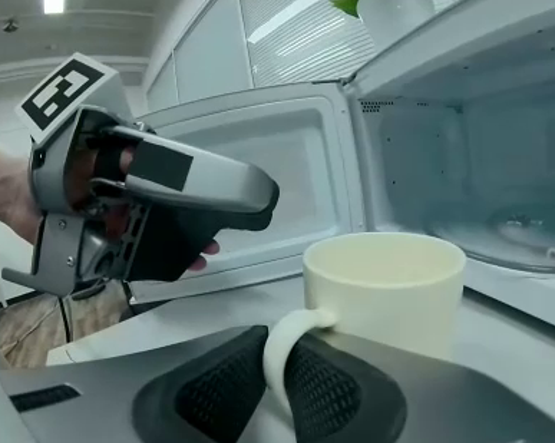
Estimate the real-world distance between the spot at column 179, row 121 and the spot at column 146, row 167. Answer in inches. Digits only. 6.8
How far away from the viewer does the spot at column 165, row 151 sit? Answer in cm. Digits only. 9.6
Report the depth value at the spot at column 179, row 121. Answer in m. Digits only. 0.230
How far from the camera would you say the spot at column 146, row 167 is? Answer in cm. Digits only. 9.4
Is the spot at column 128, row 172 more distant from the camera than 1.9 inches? Yep.
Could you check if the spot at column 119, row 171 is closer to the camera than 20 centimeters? Yep.
